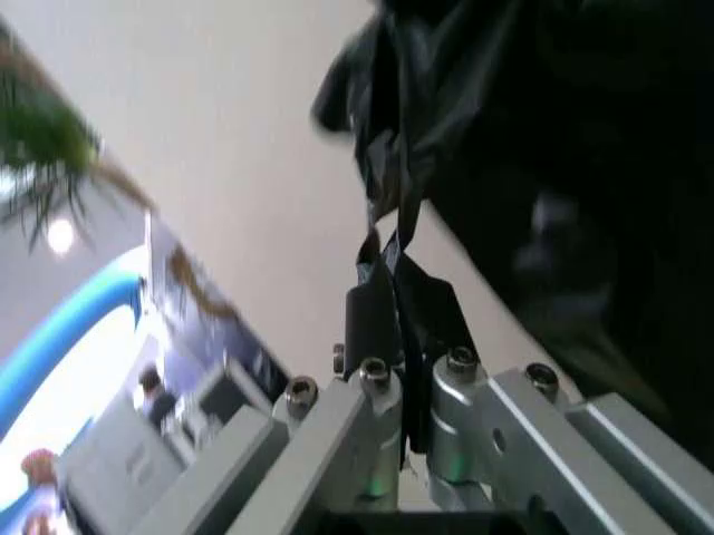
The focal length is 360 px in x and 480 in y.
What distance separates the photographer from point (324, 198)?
1.406ft

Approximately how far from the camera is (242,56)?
1.282 ft

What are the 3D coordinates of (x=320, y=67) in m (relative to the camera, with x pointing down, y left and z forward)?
(-0.143, 0.031, 0.343)

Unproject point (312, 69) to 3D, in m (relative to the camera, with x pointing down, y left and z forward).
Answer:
(-0.144, 0.039, 0.350)

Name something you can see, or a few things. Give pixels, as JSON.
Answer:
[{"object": "garbage bag", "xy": [396, 242]}]

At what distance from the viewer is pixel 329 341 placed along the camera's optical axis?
0.563 meters

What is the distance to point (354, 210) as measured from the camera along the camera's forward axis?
0.414 m

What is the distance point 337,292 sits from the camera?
49.6 cm

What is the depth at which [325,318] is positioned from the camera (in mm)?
538

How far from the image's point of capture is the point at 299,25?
33.5cm

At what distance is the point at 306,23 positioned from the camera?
33.0 centimetres
